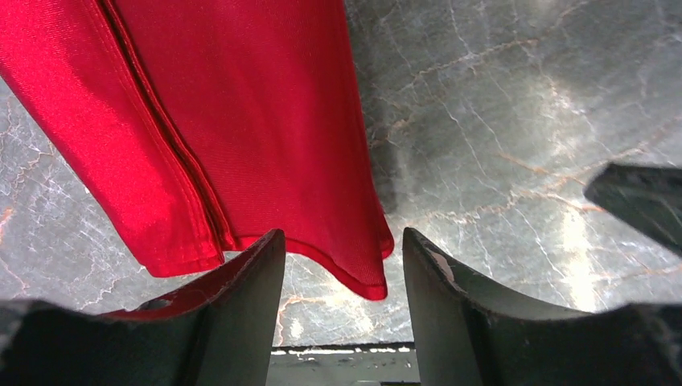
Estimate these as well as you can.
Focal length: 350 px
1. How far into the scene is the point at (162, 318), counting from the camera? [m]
0.061 meters
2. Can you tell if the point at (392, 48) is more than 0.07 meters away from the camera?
Yes
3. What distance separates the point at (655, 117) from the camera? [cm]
11.7 centimeters
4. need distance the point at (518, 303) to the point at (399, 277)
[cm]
11.9 centimeters
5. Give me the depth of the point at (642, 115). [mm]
118 millimeters
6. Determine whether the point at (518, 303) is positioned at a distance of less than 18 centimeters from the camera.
Yes
